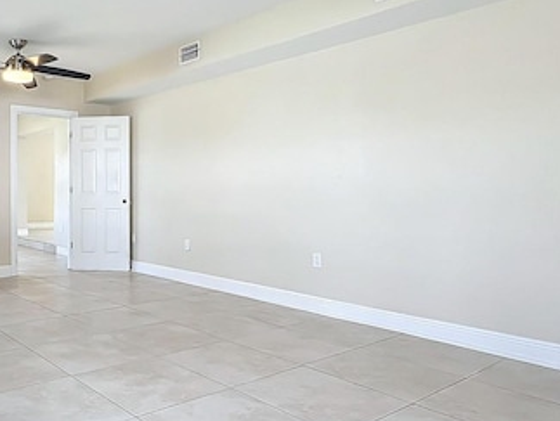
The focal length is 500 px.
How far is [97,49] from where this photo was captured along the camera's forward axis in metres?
5.00

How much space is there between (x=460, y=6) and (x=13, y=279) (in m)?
5.46

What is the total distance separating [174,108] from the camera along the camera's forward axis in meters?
6.04

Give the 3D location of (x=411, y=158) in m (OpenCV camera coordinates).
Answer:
(0.96, -0.41, 4.09)

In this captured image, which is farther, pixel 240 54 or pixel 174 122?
pixel 174 122

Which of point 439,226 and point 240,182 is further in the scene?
point 240,182

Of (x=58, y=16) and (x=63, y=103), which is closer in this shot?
(x=58, y=16)

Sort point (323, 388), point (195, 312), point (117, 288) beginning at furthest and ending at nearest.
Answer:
point (117, 288) > point (195, 312) > point (323, 388)

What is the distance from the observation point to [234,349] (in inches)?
140

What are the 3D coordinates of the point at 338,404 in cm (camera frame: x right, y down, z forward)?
(27, 99, 272)

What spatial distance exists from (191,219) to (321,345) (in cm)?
268

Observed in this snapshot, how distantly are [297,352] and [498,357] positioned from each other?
1.31 meters

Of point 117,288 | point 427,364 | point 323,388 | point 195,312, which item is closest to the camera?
point 323,388

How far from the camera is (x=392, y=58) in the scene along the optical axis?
4.14 m

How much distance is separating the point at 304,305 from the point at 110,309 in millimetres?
1795

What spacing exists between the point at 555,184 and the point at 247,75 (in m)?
2.92

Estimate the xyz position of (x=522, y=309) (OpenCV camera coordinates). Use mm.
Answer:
(1529, 633, 3646)

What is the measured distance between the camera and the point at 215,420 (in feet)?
7.97

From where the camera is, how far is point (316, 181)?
466 centimetres

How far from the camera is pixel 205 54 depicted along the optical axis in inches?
190

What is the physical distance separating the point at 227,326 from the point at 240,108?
2334mm

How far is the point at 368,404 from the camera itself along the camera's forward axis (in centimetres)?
275

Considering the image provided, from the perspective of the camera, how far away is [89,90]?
654 centimetres
